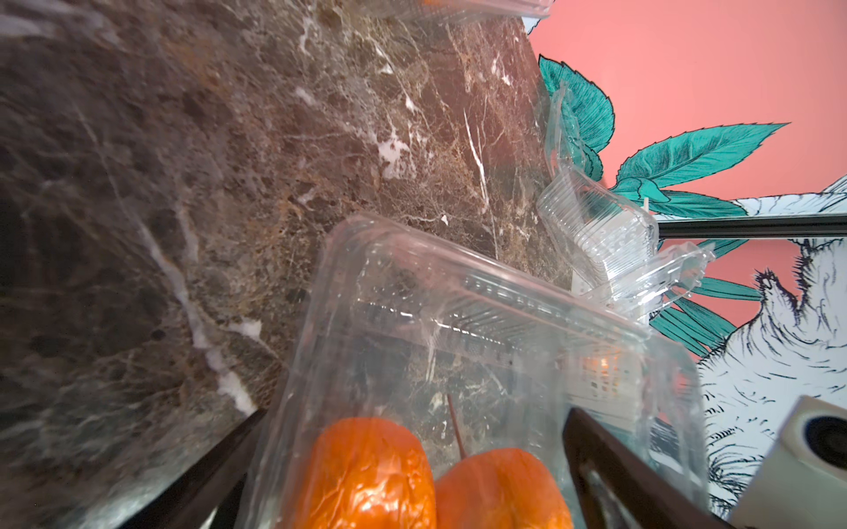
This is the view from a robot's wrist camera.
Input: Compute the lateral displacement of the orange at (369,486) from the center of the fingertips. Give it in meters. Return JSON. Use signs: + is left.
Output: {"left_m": 0.013}
